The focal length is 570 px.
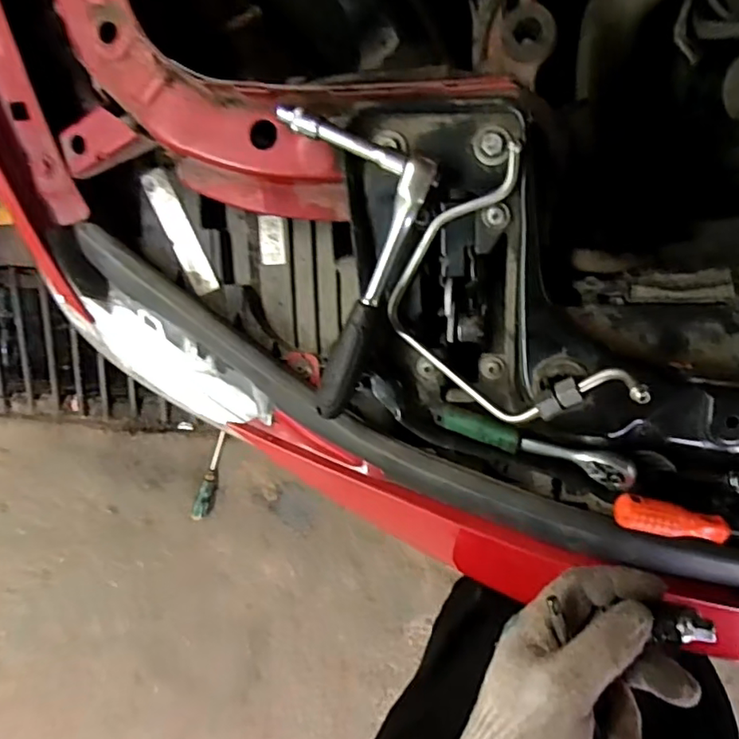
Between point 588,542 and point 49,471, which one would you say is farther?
point 49,471

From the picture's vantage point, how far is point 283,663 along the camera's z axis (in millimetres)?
1352

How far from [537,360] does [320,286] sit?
19.4cm

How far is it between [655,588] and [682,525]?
0.216ft

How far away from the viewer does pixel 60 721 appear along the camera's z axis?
4.948ft

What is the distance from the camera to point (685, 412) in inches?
14.39

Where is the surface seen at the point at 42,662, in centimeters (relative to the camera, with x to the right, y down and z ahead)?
(-77.9, 71.0, 146.6)

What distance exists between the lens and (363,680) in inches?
50.46

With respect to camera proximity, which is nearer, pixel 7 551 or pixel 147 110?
pixel 147 110

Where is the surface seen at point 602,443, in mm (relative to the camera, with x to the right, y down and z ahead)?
(170, 54, 398)

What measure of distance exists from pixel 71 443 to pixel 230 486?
0.44 metres

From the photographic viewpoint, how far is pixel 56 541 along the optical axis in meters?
1.48

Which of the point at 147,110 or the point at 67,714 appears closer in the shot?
the point at 147,110

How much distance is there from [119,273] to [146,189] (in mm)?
73

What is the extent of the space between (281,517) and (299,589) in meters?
0.18

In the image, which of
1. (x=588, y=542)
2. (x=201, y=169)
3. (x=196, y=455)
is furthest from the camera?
(x=196, y=455)

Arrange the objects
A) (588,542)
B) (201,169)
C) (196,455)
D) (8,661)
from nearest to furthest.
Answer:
(588,542), (201,169), (196,455), (8,661)

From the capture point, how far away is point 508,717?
297mm

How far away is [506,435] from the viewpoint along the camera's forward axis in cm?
41.5

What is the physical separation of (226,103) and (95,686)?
4.877 ft

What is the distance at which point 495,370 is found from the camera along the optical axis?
0.42 m

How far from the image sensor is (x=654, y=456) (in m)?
0.39

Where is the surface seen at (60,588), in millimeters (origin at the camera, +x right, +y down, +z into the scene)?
(-732, 529, 1458)
